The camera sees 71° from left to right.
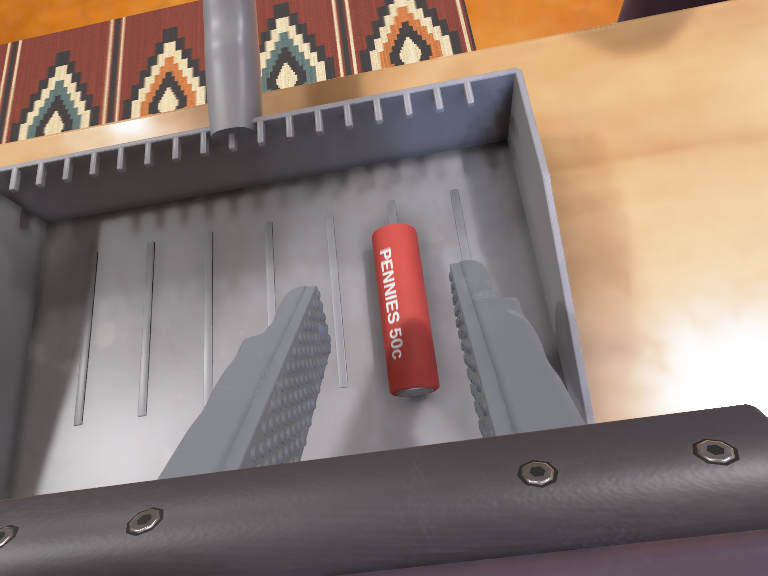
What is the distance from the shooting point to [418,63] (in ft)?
0.94

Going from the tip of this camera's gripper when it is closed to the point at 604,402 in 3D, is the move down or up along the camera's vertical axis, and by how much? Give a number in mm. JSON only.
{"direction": "down", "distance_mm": 39}

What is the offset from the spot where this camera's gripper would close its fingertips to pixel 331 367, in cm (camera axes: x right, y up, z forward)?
(-2.4, -2.8, 4.5)

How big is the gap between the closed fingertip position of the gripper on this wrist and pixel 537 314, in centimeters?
7.5

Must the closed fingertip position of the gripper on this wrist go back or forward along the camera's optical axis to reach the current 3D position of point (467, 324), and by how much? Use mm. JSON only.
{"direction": "back", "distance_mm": 52}

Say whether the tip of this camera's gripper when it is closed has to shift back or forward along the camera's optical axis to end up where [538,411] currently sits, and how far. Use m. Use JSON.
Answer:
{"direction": "back", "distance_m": 0.091}

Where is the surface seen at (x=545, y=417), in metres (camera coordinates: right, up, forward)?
(0.028, -0.022, 0.092)

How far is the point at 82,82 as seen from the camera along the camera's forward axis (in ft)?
4.98

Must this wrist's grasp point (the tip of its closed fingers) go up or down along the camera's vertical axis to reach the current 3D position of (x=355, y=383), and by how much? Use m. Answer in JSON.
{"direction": "down", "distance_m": 0.034}

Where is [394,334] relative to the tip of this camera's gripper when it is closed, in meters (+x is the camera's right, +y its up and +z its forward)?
(0.003, -0.012, 0.028)

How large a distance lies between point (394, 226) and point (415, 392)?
7.0 centimetres

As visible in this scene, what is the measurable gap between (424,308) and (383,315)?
0.02m

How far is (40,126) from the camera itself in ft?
4.86

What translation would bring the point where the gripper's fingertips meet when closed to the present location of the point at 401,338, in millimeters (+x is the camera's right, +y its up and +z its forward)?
(5, -13, 26)

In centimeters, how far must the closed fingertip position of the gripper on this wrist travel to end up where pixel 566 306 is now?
6.5

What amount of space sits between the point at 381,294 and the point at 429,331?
2.5cm

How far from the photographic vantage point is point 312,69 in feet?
4.64

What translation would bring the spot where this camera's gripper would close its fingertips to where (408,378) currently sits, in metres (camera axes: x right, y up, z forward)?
(0.008, -0.028, 0.020)

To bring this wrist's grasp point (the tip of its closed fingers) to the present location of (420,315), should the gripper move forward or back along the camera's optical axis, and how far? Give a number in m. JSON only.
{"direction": "forward", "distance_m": 0.031}

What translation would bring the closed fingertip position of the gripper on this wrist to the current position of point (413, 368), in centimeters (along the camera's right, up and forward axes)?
(1.0, -2.4, 2.1)
